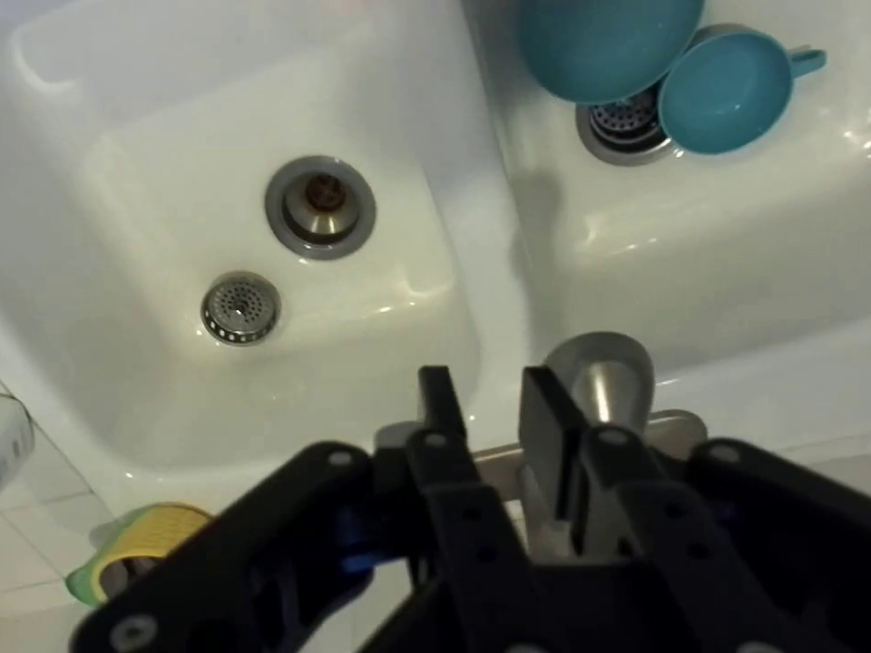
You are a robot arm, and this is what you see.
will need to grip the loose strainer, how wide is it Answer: 8.0 cm
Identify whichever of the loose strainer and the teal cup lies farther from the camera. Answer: the loose strainer
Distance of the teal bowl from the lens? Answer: 53.9 cm
